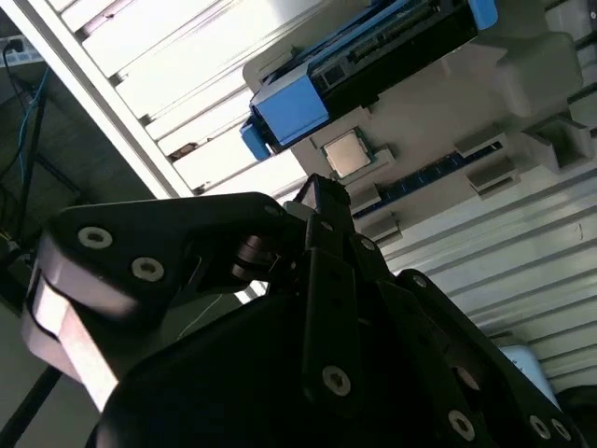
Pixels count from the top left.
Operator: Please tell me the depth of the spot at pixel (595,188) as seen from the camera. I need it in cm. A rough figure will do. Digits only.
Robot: 35
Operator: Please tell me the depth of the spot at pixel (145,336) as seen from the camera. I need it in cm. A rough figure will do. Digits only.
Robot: 8
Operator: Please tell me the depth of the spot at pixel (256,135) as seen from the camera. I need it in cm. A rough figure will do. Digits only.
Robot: 17
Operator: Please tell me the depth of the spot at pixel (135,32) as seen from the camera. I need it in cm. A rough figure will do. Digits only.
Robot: 30
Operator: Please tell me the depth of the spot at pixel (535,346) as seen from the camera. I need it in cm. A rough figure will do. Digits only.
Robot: 45
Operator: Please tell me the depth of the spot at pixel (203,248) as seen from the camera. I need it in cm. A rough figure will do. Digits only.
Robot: 10
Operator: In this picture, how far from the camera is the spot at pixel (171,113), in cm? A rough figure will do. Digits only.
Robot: 33
